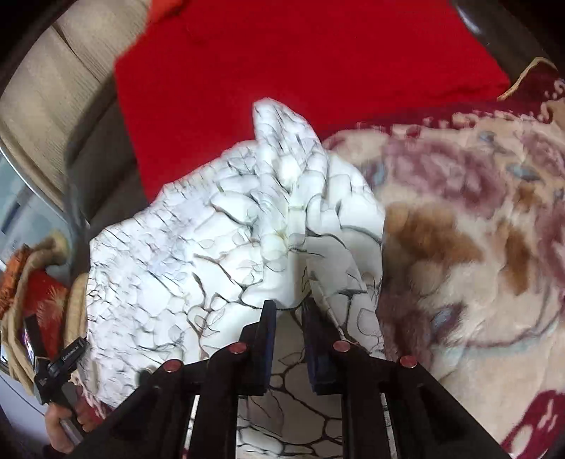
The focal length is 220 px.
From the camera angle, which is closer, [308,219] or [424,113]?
[308,219]

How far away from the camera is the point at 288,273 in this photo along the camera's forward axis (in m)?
0.125

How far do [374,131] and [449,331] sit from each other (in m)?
0.236

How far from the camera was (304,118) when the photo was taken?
32.1 centimetres

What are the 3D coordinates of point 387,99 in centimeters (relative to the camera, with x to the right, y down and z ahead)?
(17.0, -25.1, 27.3)

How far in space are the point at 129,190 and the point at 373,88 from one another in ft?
1.867

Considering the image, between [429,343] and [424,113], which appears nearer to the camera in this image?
[429,343]

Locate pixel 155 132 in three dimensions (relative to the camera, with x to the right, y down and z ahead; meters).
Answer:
(-0.281, -0.250, 0.356)

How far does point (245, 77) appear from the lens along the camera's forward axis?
31.0 cm

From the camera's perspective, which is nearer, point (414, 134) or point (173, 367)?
point (173, 367)

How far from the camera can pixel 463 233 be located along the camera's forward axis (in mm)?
110

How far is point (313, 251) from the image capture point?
4.86 inches

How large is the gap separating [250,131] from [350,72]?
0.703 ft

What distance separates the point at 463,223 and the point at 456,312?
0.066m

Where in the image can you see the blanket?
(477, 247)

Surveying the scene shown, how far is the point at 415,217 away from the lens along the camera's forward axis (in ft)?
0.434

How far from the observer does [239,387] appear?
0.064m

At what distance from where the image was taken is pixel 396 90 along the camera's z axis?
262 millimetres
